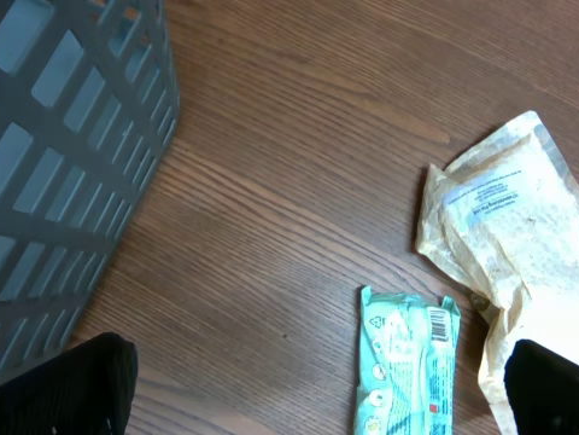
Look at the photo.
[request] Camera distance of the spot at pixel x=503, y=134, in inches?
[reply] I'd estimate 12.6 in.
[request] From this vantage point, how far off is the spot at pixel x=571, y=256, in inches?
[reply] Depth: 10.9 in.
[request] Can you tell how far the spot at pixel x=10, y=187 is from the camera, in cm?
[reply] Estimated at 14.5 cm.
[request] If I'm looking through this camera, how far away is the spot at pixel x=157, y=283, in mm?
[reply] The spot at pixel x=157, y=283 sits about 312 mm away.
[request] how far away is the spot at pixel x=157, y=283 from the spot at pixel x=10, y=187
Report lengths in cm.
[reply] Estimated: 17.8 cm.
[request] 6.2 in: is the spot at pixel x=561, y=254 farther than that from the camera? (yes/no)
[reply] yes
